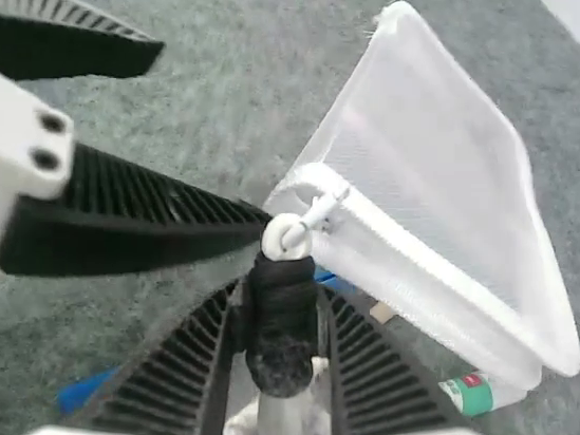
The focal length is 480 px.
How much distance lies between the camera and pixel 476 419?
0.24 meters

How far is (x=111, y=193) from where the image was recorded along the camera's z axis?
106 mm

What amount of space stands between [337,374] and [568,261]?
0.894ft

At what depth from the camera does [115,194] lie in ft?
0.35

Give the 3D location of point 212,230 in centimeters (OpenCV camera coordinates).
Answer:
(-2.1, 0.4, 12.9)

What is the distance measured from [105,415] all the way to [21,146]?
4.8 centimetres

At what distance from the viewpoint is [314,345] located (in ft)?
0.41

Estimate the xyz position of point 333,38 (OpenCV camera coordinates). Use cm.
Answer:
(3.2, -13.4, 35.5)

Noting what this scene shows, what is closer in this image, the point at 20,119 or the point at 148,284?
the point at 20,119

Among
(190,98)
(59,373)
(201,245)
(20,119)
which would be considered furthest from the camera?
(190,98)

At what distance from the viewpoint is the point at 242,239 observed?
14.4 centimetres

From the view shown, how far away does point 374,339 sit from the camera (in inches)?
4.15

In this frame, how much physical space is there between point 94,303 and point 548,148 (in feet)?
1.09

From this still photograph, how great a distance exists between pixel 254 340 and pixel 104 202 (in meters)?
0.05

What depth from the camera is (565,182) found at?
1.136 ft

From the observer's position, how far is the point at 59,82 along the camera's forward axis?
280mm

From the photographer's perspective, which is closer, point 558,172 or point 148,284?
point 148,284

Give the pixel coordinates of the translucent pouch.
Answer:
(441, 203)
